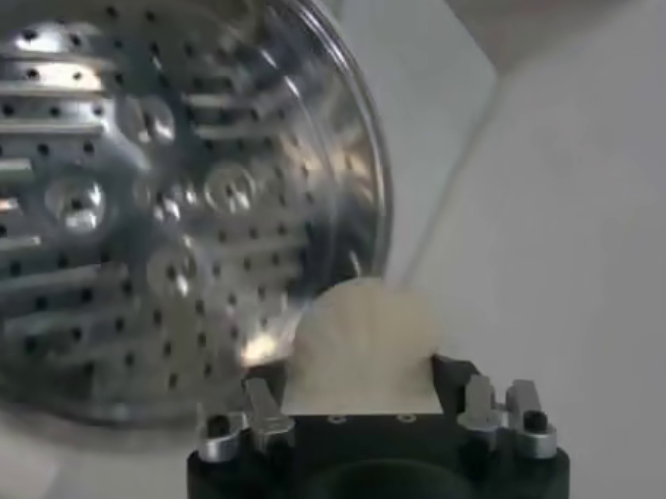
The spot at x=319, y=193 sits 39.4cm from the camera.
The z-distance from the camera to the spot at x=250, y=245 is 36.4cm.
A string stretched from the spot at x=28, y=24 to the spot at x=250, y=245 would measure 19.6cm.
